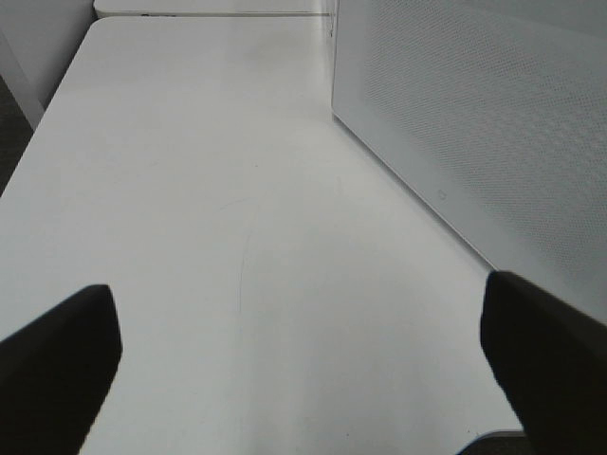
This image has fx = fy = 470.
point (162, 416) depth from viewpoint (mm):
341
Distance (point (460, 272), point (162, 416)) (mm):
272
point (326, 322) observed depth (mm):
390
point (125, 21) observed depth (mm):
699
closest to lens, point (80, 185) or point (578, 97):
point (578, 97)
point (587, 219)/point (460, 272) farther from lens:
point (460, 272)
